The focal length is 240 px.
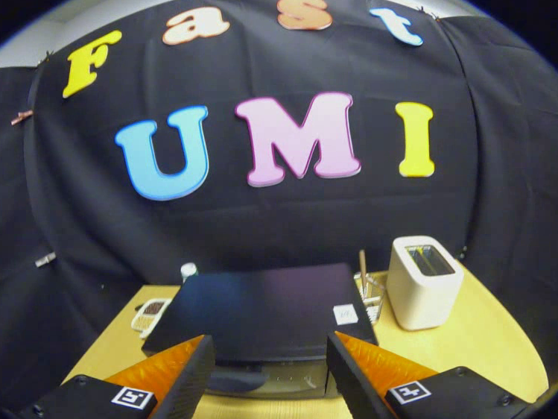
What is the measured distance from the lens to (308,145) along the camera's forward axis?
77.7 centimetres

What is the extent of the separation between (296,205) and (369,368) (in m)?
0.748

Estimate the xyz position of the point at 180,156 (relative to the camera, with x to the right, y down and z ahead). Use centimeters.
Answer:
(-33.1, -21.7, 77.2)

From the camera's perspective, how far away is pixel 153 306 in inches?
23.58

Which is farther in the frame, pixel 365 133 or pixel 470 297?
pixel 365 133

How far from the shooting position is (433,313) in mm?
372

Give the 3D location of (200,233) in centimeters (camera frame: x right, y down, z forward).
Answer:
(-28.3, 9.6, 84.7)

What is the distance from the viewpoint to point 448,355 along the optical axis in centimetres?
30.3

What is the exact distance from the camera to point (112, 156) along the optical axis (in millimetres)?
755

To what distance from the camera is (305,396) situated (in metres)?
0.274

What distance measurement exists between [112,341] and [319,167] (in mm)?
879

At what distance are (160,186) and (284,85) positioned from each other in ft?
1.914

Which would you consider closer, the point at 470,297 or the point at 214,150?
the point at 470,297

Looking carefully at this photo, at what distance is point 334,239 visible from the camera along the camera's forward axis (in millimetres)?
859

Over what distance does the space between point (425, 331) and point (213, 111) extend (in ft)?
3.023

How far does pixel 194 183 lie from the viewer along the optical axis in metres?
0.799

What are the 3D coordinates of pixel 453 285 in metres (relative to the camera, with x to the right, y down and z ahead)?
(0.325, 0.146, 0.346)

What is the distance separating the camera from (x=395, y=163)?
0.794m

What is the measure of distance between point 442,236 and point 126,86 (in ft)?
4.758

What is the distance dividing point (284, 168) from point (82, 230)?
0.837m

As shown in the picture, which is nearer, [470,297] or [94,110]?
[470,297]
